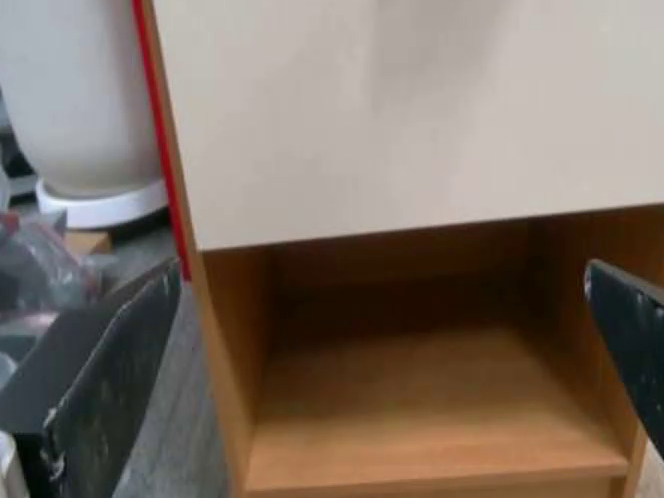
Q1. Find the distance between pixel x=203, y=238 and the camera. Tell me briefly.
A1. Pixel x=203, y=238 sits 35.9 centimeters from the camera.

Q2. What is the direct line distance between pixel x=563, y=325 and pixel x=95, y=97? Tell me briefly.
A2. Straight-line distance, pixel x=563, y=325 to pixel x=95, y=97: 86.2 centimeters.

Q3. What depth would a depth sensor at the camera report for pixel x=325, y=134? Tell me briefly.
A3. The photo places pixel x=325, y=134 at a depth of 33.0 centimeters.

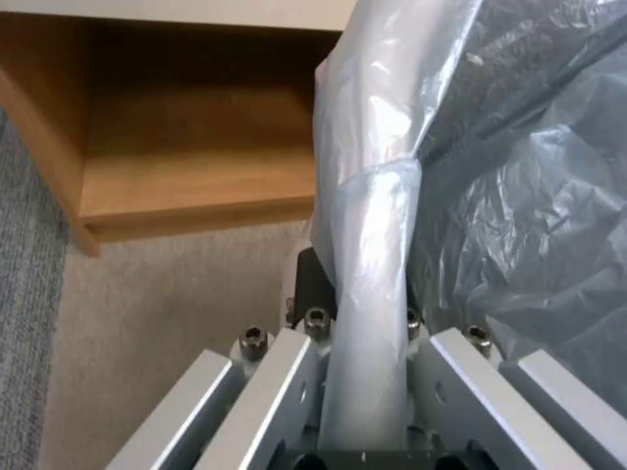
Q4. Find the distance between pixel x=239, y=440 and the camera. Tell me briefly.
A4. Pixel x=239, y=440 sits 6.6 centimeters from the camera.

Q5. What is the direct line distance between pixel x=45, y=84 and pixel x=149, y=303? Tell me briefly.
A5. Straight-line distance, pixel x=45, y=84 to pixel x=149, y=303: 22.3 centimeters.

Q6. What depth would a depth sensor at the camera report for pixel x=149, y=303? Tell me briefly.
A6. The photo places pixel x=149, y=303 at a depth of 44.3 centimeters.

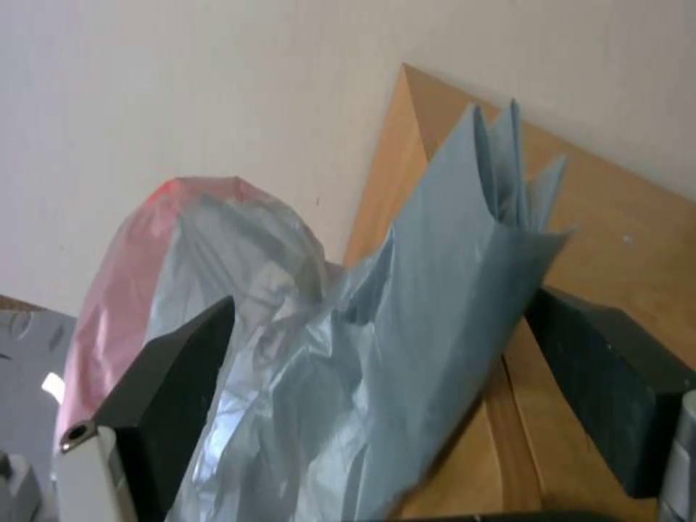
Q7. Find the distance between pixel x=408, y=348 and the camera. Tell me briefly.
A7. Pixel x=408, y=348 sits 12.9 centimeters from the camera.

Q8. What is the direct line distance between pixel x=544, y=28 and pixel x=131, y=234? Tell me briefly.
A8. Straight-line distance, pixel x=544, y=28 to pixel x=131, y=234: 37.2 centimeters.

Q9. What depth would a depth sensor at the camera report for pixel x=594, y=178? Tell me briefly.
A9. The photo places pixel x=594, y=178 at a depth of 31.7 centimeters.

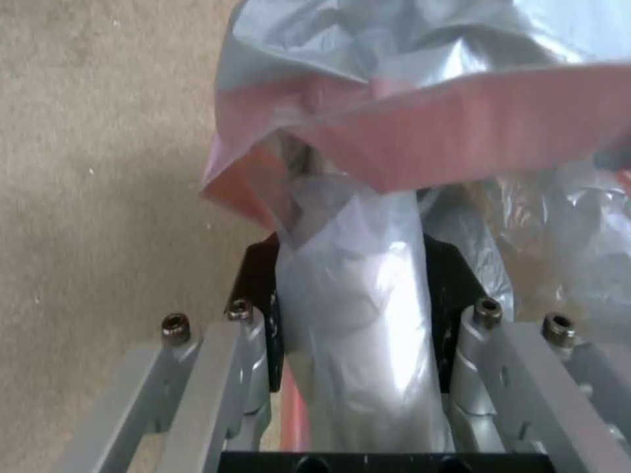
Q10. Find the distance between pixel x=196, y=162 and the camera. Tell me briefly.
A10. Pixel x=196, y=162 sits 33.2 centimeters from the camera.

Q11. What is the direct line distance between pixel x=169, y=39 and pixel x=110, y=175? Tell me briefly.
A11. Straight-line distance, pixel x=169, y=39 to pixel x=110, y=175: 12.5 centimeters.

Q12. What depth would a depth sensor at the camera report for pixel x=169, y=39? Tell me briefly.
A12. The photo places pixel x=169, y=39 at a depth of 34.4 centimeters.

